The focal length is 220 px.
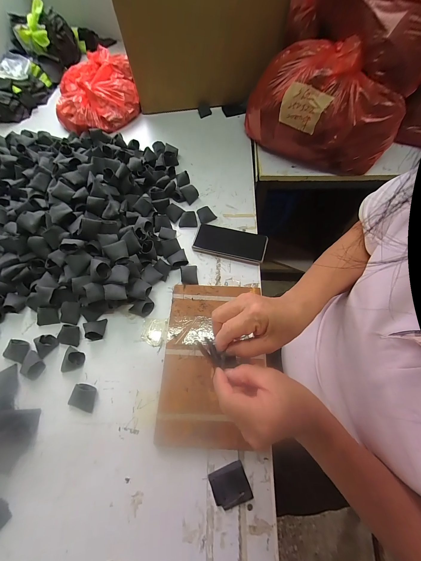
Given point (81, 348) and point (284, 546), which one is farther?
point (284, 546)

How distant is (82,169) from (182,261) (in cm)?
32.7

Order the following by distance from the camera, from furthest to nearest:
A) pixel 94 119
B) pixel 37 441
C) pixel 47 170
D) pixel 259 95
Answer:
1. pixel 94 119
2. pixel 259 95
3. pixel 47 170
4. pixel 37 441

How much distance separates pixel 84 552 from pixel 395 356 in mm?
474

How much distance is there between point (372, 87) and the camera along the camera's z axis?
48.0 centimetres

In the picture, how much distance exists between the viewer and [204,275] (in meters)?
0.490

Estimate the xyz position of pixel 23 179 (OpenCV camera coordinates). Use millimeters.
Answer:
(-477, -258, 573)

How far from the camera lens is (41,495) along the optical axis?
336mm

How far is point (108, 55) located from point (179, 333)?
1.038 m

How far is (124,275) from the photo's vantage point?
16.56 inches

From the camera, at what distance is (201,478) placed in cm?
34.1

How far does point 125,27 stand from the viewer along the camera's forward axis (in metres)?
0.720

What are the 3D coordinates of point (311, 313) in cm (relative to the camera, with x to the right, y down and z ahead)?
(12.4, 4.0, 27.4)

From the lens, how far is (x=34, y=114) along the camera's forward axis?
78.7 centimetres

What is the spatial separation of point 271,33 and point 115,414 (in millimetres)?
1189

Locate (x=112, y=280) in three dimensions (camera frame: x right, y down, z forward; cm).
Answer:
(-18.3, -0.1, 41.9)

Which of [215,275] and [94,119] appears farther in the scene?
[94,119]

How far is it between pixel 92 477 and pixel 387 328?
0.458m

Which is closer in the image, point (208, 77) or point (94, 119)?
point (94, 119)

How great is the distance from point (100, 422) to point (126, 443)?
56mm

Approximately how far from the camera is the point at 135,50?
832 mm

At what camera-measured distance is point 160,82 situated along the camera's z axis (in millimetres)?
1013

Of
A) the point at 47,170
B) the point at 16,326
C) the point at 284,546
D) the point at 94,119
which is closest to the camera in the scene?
the point at 16,326
